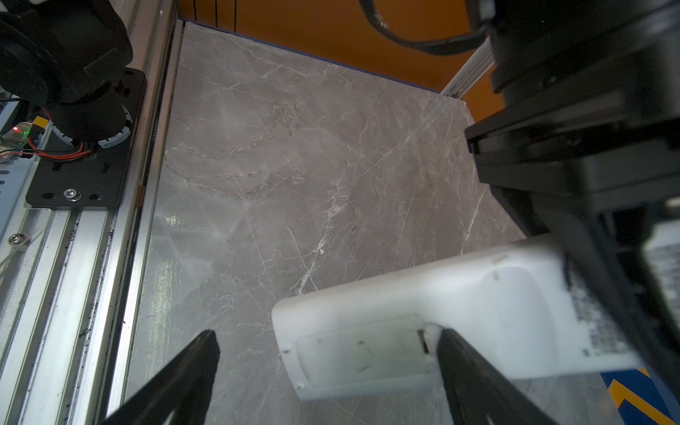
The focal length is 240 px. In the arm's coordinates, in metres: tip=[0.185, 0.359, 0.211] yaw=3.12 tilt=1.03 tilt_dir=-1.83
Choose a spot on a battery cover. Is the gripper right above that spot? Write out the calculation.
Battery cover: pixel (364, 353)
Spot straight below the gripper: (315, 343)
Gap right in the image ~ 0.019 m
Gap up in the image ~ -0.004 m
Image right, in the arm's axes = (cos(yaw), sin(yaw)) = (cos(3.12), sin(3.12)) = (-1.000, 0.022)
Image up, in the arm's axes = (-sin(yaw), cos(yaw)) = (-0.022, -1.000)
Move = gap right * image right + gap up * image up = 0.019 * (-1.000, 0.022) + (-0.004) * (-0.022, -1.000) = (-0.019, 0.004) m
Target = tip + move = (0.185, 0.359) + (-0.019, 0.004) = (0.166, 0.363) m
Distance to move = sqrt((-0.019)**2 + 0.004**2) = 0.019 m
Lined up (within 0.02 m)? 0.019 < 0.02, so yes
